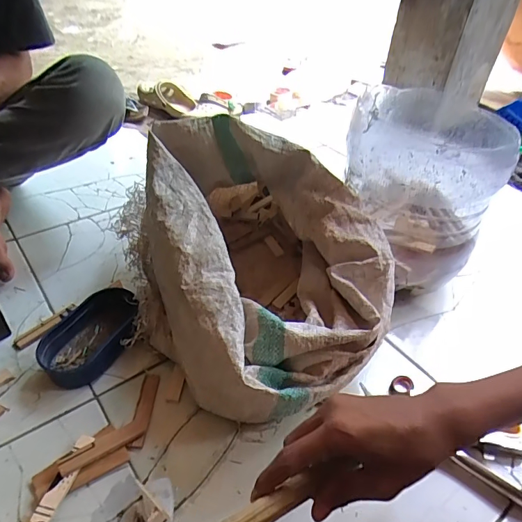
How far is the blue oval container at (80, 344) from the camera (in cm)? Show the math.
Edge pixels: (49, 376), (137, 300)
True span ~ 16.6 cm
Apparent span = sqrt((137 - 49)**2 + (376 - 300)**2) = 116 px
Focal length ~ 420 px
Depth = focal length * true span / apparent span = 420 * 16.6 / 116 = 60.1 cm
